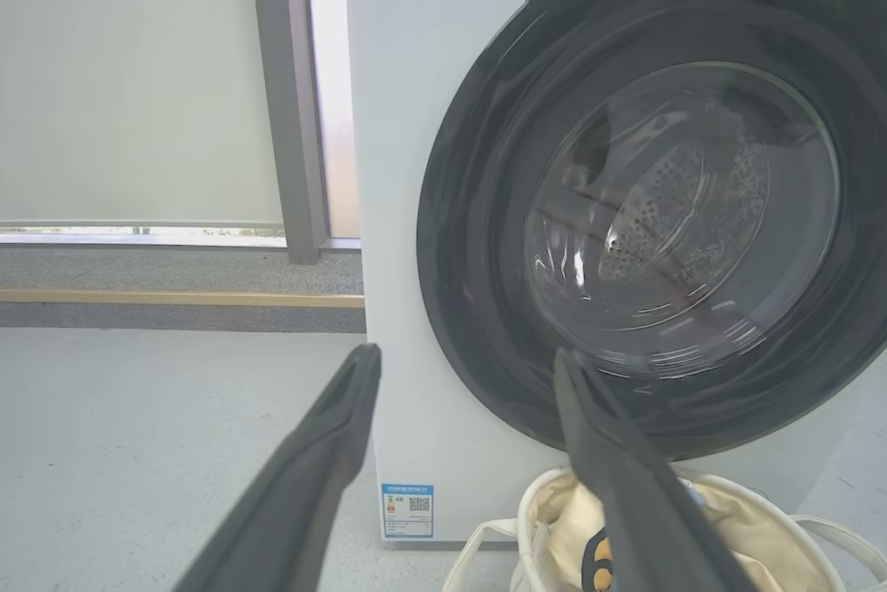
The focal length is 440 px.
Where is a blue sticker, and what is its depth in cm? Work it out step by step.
Location: (407, 499)
Opposite edges: (383, 511), (432, 511)
Apparent span = 432 - 383 = 49 px
Actual span ≈ 6.9 cm
Depth = focal length * actual span / apparent span = 440 * 6.9 / 49 = 62.0 cm
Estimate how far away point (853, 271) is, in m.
0.42
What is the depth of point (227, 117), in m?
1.25
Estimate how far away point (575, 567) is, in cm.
46.9
